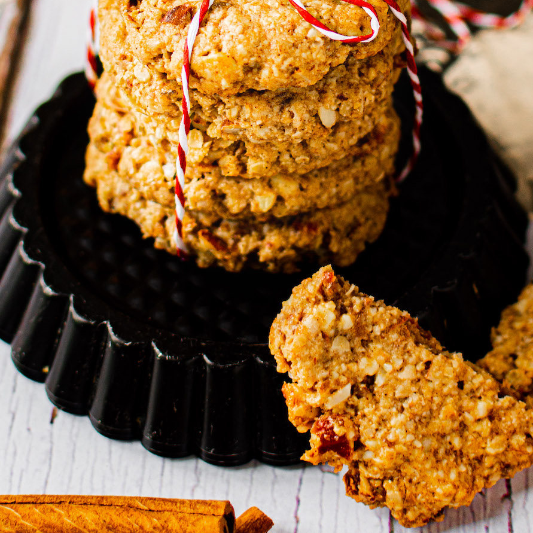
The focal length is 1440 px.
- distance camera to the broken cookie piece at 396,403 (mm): 319
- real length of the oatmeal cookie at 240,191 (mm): 69
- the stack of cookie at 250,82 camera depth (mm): 306
